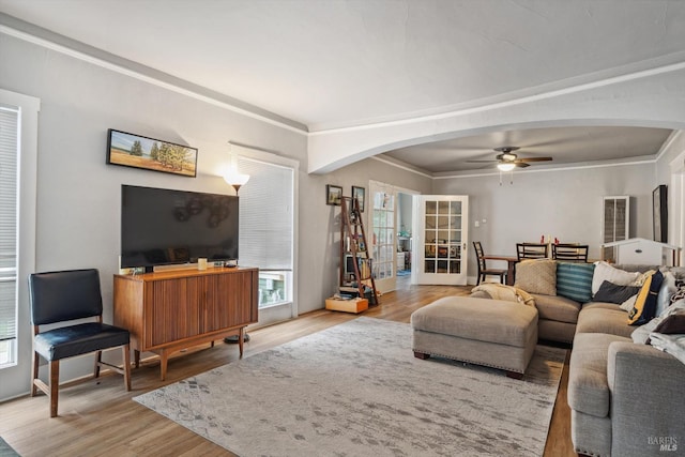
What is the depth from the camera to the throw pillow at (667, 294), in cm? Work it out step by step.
Opposite edges: (667, 270), (658, 317)
True span parallel to the image plane: about 36.3 cm
Apparent span = sqrt((667 - 658)^2 + (317 - 270)^2) = 48 px
Focal length: about 380 px
Depth = focal length * true span / apparent span = 380 * 36.3 / 48 = 287.4 cm
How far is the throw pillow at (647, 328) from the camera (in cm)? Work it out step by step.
Opposite edges: (658, 317), (643, 344)
True span parallel to the image plane: about 18.5 cm
Apparent span = sqrt((658 - 643)^2 + (344 - 317)^2) = 31 px
Depth = focal length * true span / apparent span = 380 * 18.5 / 31 = 226.8 cm
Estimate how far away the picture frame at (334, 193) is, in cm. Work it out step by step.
Opposite edges: (334, 184), (334, 205)
True span parallel to the image plane: about 32.5 cm
Apparent span = 205 - 184 = 21 px
Depth = focal length * true span / apparent span = 380 * 32.5 / 21 = 588.1 cm
